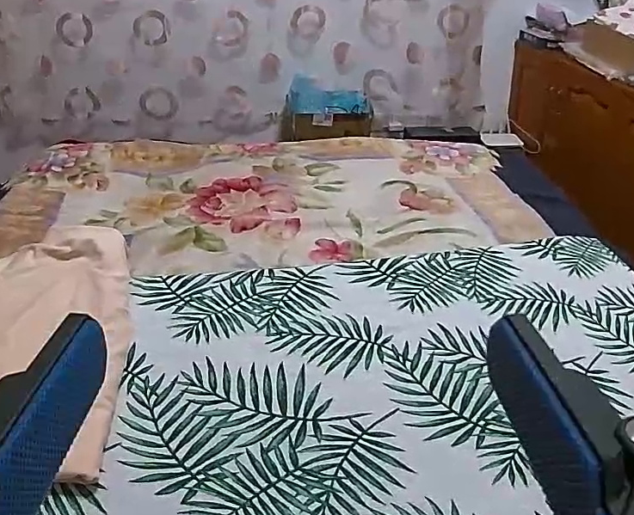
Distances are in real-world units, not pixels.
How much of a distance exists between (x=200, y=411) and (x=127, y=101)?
6.163ft

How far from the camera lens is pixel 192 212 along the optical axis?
116.8cm

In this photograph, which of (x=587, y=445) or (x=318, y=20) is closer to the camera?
(x=587, y=445)

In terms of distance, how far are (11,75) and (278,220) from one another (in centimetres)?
147.3

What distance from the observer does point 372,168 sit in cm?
142.0

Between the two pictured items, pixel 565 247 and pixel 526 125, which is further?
pixel 526 125

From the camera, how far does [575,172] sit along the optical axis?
72.39 inches

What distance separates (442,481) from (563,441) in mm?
276

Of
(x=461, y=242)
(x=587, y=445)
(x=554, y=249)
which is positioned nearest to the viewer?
(x=587, y=445)

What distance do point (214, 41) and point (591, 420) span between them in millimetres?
2070

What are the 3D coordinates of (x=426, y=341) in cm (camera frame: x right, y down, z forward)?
(9.3, 7.3, 44.6)

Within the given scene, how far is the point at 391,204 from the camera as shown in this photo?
124.9cm

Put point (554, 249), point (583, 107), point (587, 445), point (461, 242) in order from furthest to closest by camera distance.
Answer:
point (583, 107), point (461, 242), point (554, 249), point (587, 445)

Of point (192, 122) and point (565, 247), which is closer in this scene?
point (565, 247)

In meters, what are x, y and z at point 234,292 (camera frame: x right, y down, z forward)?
(-0.076, 0.034, 0.494)

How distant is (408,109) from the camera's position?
216.7 centimetres

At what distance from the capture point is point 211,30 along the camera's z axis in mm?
1890

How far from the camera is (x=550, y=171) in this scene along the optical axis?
201.1 centimetres

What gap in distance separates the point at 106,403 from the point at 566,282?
1.479 feet

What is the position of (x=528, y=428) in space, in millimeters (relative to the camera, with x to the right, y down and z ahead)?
(41, 35, 96)

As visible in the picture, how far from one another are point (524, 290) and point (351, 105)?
5.350 feet

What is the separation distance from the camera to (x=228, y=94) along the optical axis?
2.030m

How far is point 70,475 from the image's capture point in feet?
1.001
